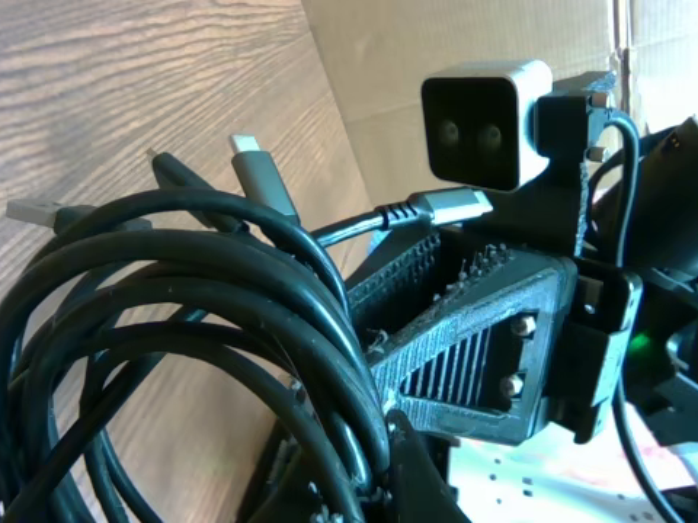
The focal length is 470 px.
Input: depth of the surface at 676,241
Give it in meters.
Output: 0.203 meters
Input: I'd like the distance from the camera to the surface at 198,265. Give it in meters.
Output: 0.073 meters
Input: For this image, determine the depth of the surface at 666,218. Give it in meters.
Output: 0.202 meters
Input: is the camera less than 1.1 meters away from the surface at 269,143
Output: yes
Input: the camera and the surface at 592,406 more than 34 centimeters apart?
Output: no
